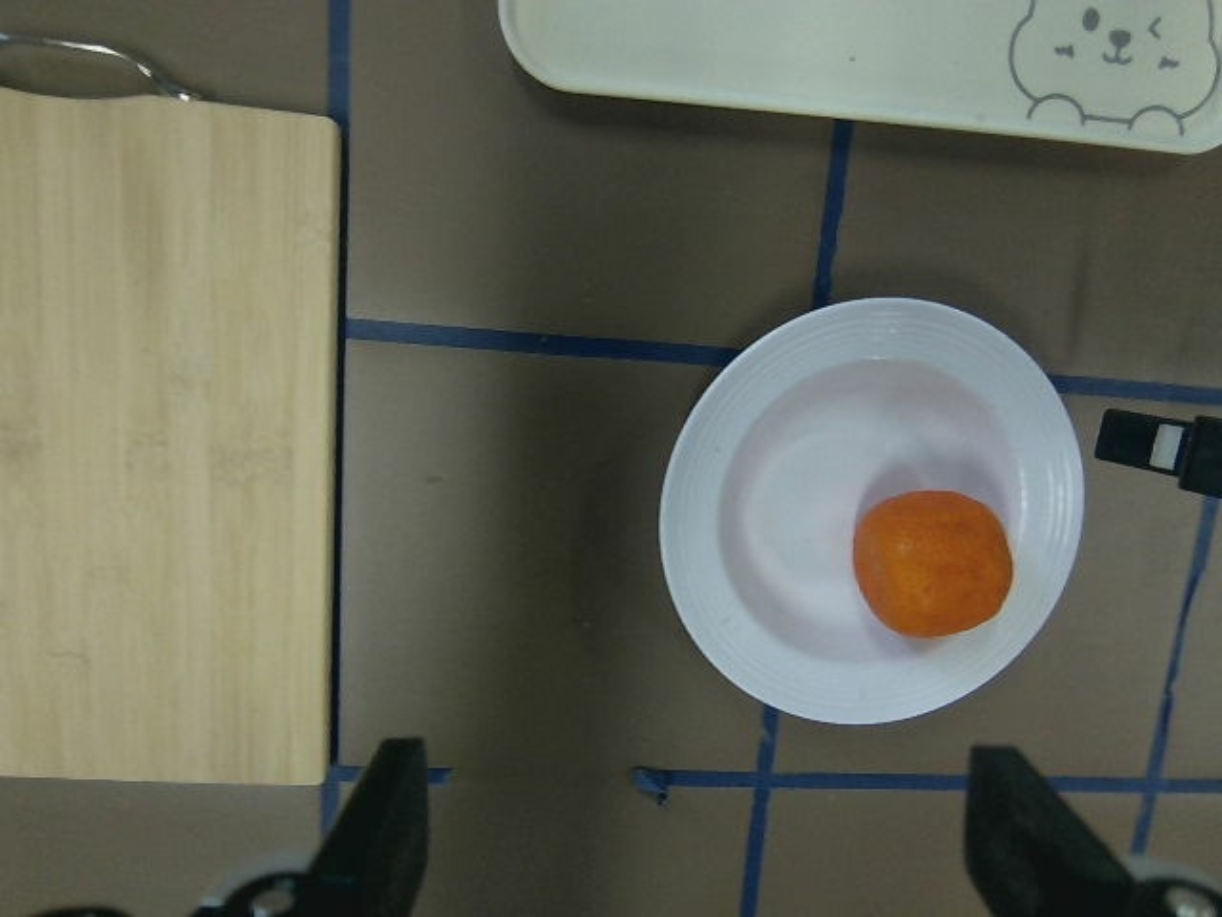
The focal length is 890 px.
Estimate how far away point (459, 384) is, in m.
0.442
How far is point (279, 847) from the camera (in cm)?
48.2
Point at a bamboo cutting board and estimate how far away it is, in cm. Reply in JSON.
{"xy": [167, 234], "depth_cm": 40.3}
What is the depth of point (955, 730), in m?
0.519
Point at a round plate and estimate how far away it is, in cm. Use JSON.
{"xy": [871, 400], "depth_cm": 45.6}
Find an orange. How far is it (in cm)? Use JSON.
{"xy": [930, 553], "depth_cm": 42.6}
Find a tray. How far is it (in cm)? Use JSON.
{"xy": [1117, 71], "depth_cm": 44.6}
